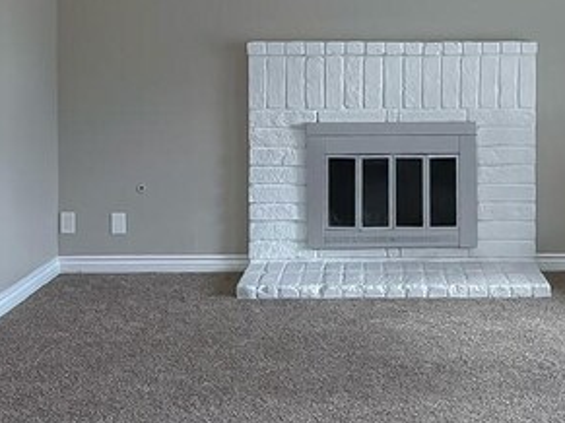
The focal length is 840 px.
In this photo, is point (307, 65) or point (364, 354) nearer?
point (364, 354)

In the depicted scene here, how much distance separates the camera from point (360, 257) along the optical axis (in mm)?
4612

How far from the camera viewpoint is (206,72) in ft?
15.0

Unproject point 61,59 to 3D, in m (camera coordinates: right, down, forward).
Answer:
(-1.20, -0.83, 4.63)

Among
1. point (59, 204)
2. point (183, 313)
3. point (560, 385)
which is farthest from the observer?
point (59, 204)

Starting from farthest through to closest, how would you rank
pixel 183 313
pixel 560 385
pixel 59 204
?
pixel 59 204
pixel 183 313
pixel 560 385

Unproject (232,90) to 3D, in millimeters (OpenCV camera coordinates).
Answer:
(-273, -662, 4577)

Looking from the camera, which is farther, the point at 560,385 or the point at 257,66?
the point at 257,66

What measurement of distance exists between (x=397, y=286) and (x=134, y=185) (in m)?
1.54

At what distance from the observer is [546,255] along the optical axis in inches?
182

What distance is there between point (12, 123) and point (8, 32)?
43 centimetres

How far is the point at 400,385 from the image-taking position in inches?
122

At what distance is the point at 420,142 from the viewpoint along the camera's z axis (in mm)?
4483

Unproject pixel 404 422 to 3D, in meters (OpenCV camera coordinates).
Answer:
(0.40, 0.67, 2.78)

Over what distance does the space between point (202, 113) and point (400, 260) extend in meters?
1.35

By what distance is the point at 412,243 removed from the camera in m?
4.57

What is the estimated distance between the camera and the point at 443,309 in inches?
157

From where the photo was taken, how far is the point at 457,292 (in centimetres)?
415

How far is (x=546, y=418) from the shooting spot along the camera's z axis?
2.77m

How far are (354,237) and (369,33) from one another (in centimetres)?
111

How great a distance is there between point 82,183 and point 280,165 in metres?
1.09

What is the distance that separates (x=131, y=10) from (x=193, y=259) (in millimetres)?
1397
